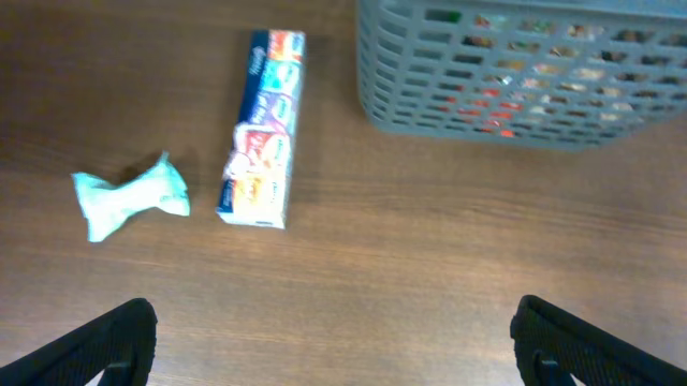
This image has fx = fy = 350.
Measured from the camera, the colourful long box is 40 centimeters away.
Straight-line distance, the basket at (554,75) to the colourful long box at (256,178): 32 centimeters.
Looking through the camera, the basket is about 31 centimeters away.
